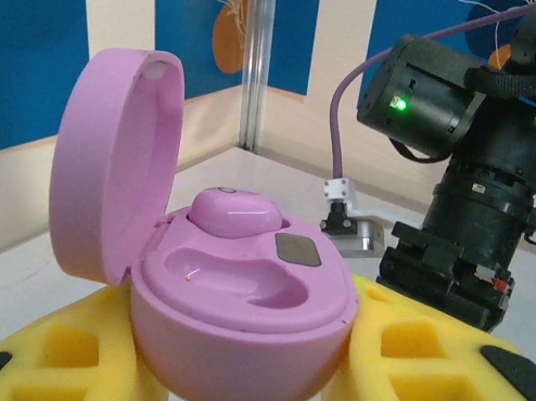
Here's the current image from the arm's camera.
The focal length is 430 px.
Does the left side of the frame lie nearer to the lid than the right side does? yes
If a laser pointer held at the earbud at (227, 211) put its dot on the lid, in which direction across the image was it shining, right or left? left
